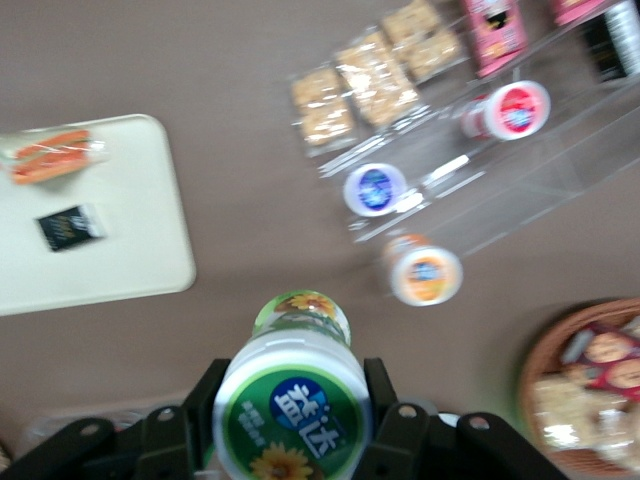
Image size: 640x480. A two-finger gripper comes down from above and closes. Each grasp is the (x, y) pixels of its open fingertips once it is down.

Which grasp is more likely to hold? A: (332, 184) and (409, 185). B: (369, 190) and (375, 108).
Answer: A

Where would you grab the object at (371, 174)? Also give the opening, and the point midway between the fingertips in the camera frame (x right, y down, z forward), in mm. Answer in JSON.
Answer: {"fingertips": [[352, 218], [389, 157]], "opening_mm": 78, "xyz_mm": [52, -58, 427]}

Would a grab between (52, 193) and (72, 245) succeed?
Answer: No

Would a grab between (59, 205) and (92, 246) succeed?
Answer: Yes

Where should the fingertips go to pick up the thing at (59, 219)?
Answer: [[64, 203], [84, 249]]

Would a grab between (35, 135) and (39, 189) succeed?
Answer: Yes

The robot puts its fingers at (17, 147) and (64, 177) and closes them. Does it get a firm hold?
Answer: Yes

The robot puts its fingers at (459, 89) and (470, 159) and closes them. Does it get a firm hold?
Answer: No

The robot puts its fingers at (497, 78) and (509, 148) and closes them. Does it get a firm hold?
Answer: Yes

